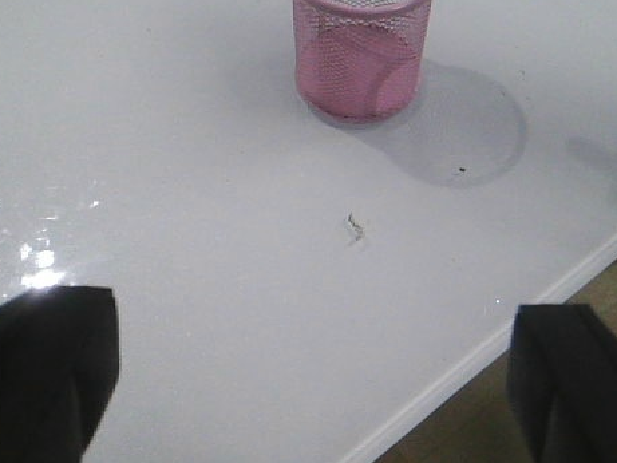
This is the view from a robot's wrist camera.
the spot at column 218, row 20 to the spot at column 431, row 352 depth separation: 4.3 inches
distance from camera to the spot at column 537, row 375: 3.8 inches
Distance (the spot at column 218, row 20, the spot at column 431, row 352): 10.6 inches
the spot at column 323, row 82 z-depth: 15.3 inches
estimated depth of the spot at column 383, row 356: 13.6 inches
the spot at column 432, row 332 camera distance: 13.8 inches
camera range to the spot at column 105, row 394: 4.1 inches
